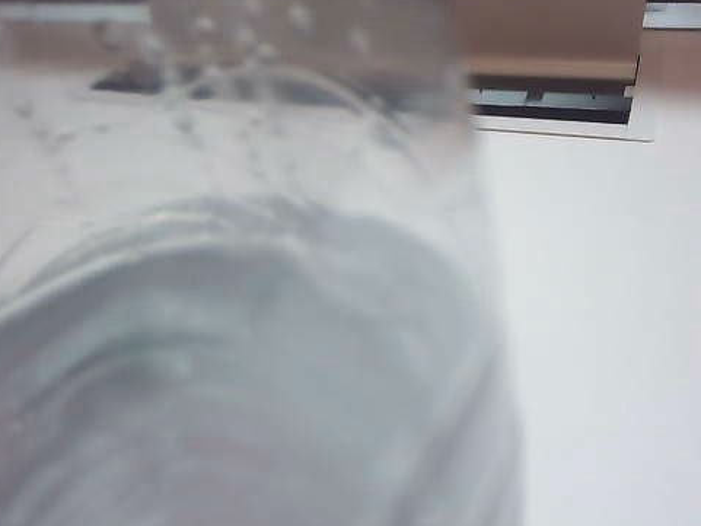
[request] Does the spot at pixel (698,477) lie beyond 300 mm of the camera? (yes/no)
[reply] No.
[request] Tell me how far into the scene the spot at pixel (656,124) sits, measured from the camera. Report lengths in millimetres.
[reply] 352 mm.
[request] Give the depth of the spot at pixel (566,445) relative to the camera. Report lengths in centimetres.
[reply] 20.9 cm.
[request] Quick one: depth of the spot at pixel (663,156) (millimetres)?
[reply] 327 mm.
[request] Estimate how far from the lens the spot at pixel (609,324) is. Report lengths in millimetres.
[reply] 245 mm.
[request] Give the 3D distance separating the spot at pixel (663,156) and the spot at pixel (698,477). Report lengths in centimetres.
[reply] 18.1 cm.
